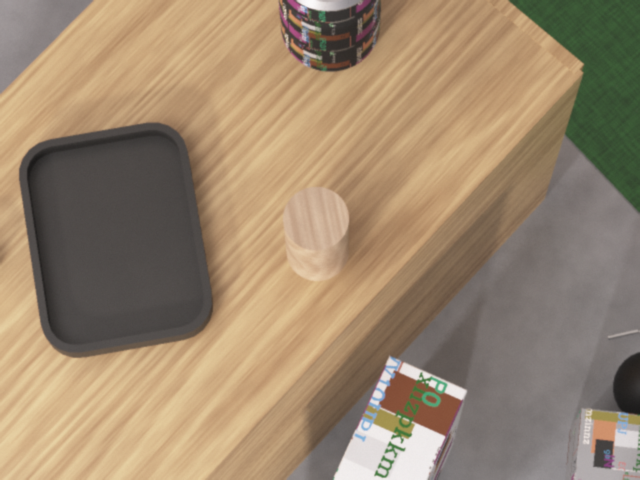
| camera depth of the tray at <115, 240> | 146cm |
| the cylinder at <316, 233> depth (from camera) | 139cm |
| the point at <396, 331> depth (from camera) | 165cm |
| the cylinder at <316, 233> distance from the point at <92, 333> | 17cm |
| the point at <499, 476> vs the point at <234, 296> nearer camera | the point at <234, 296> |
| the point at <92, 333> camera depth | 145cm |
